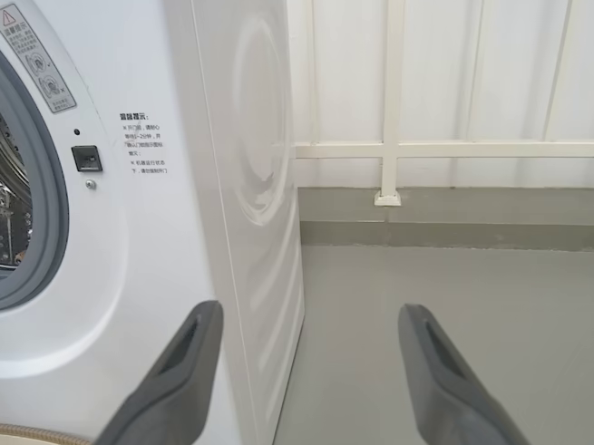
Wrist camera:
<question>Now determine: the white railing @ 532,150 or the surface at 225,426, which is farther from the camera?</question>
<answer>the white railing @ 532,150</answer>
<question>Depth estimate for the surface at 391,154, please.</question>
<answer>40.3 inches</answer>
<question>Distance of the surface at 23,346 from the lens?</question>
<answer>17.9 inches</answer>
